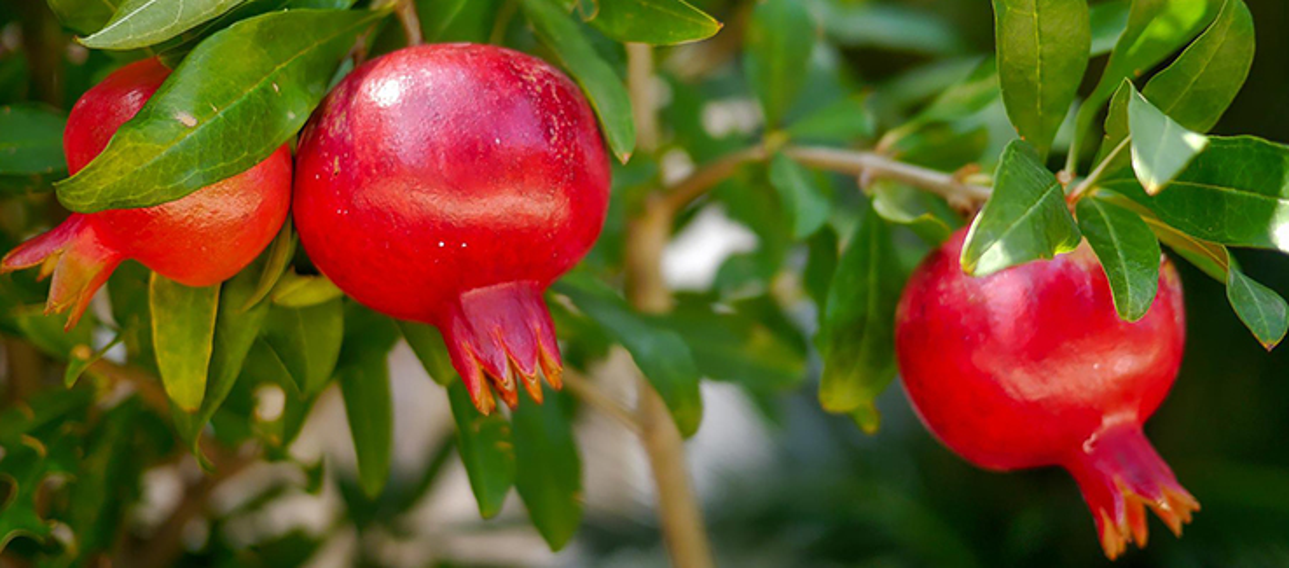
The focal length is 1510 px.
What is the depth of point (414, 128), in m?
0.357
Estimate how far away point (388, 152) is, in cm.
35.6
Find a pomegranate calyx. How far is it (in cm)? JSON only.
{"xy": [1127, 486], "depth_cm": 39.9}
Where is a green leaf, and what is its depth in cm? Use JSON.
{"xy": [220, 109], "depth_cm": 36.0}
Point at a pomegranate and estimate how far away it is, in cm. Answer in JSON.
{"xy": [458, 201], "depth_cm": 35.5}
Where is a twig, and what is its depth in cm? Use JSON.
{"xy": [889, 172], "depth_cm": 48.9}
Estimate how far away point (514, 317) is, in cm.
37.0
